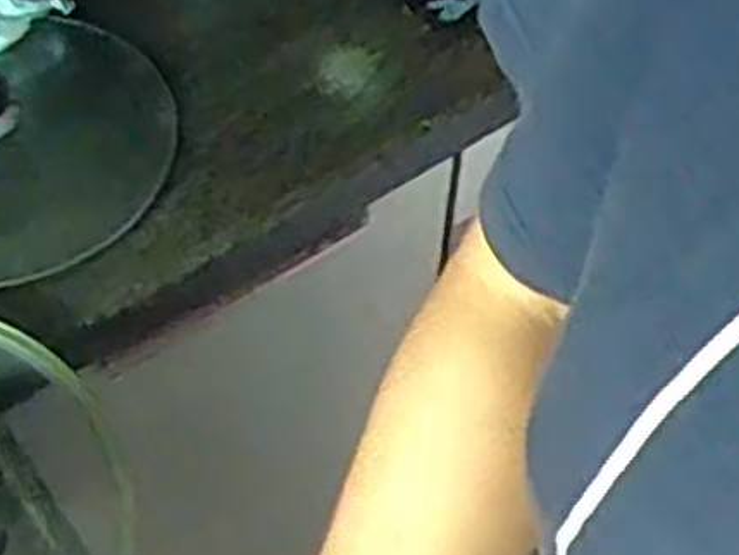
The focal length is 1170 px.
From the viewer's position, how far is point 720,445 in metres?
0.226

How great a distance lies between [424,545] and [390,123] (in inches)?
20.14

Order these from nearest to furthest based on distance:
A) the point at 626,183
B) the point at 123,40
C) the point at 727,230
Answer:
the point at 727,230, the point at 626,183, the point at 123,40

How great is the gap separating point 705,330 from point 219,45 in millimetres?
715

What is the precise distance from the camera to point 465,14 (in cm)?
91.0

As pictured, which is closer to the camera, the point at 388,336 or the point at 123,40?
the point at 123,40

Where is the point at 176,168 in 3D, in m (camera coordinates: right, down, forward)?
(-0.134, -0.076, 0.809)

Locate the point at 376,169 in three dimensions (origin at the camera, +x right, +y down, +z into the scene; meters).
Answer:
(0.004, -0.074, 0.821)

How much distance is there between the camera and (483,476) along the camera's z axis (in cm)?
37.6

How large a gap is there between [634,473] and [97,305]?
0.516m

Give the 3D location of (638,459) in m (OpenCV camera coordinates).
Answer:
(0.057, 0.039, 0.251)

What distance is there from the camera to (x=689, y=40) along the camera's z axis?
258 mm

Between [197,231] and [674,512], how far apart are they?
1.833ft

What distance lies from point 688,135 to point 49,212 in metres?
0.593

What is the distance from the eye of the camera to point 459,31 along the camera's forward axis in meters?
0.908

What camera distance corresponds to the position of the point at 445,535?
0.377m

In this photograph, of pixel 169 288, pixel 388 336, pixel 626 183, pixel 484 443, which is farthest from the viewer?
pixel 388 336

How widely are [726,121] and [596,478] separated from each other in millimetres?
82

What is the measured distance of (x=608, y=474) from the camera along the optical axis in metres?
0.261

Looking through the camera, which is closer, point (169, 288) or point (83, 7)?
point (169, 288)

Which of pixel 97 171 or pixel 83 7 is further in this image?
pixel 83 7

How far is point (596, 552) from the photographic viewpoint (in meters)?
0.284

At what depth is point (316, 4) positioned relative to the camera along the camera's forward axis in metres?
0.931
